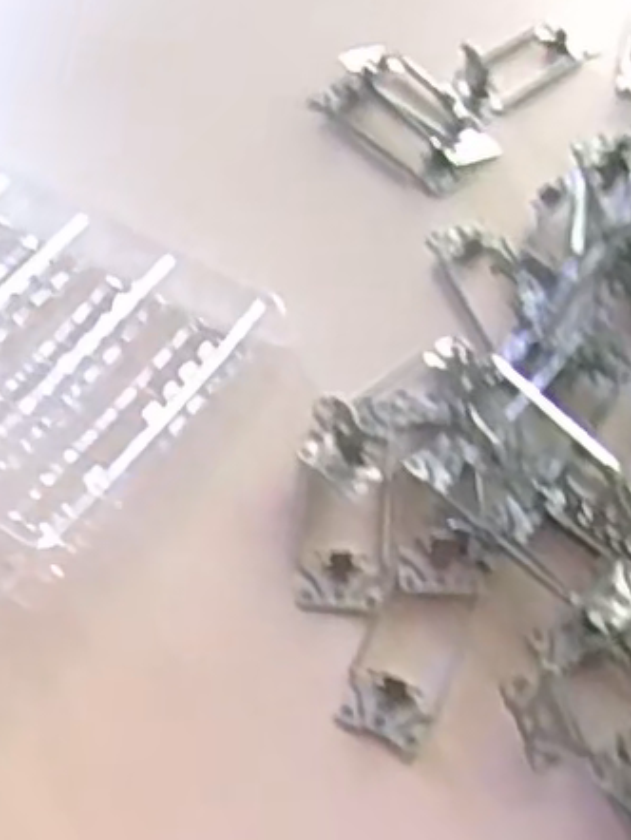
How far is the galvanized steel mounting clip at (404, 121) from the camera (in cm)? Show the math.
Endpoints: (341, 53), (490, 163)
Actual size ≈ 10.5 cm
Size in the image = √((490 - 341)² + (163 - 53)²) = 185 px
Focal length ≈ 1170 px
Distance from the camera = focal length × actual size / size in the image = 1170 × 10.5 / 185 = 66.4 cm
